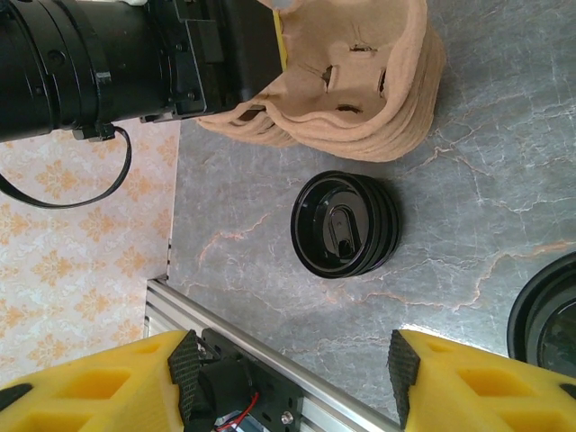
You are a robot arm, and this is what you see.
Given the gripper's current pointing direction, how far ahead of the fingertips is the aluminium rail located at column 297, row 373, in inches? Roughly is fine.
8 inches.
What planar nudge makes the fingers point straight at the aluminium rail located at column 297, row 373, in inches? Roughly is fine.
Right: 0 inches / down: 10 inches.
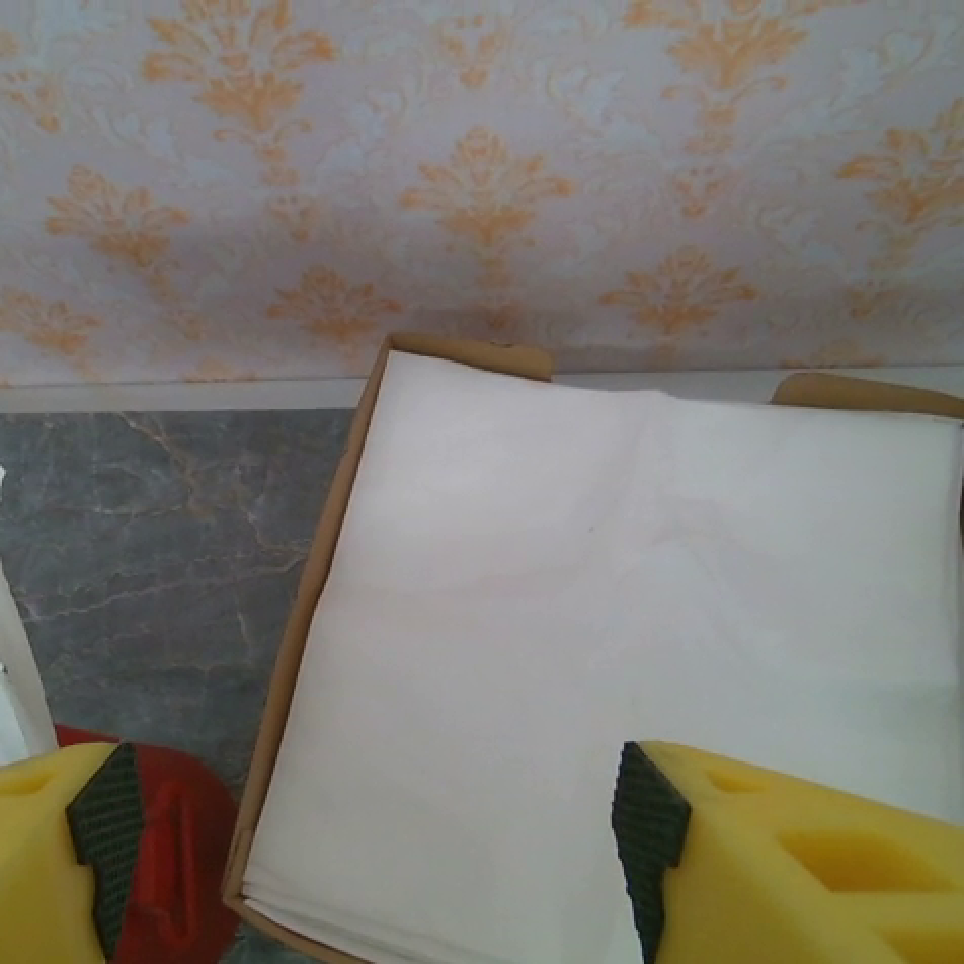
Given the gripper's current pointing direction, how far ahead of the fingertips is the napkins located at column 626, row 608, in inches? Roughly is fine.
6 inches.
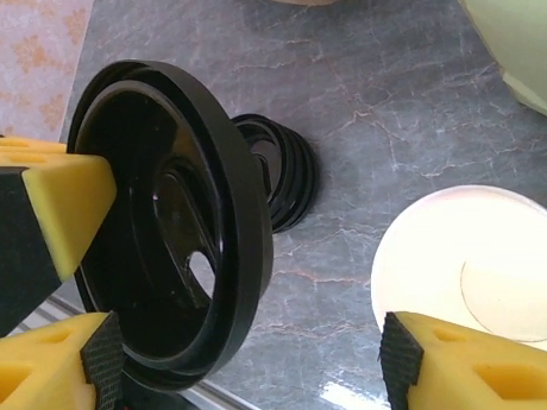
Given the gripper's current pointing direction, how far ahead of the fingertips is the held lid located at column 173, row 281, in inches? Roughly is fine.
2 inches.
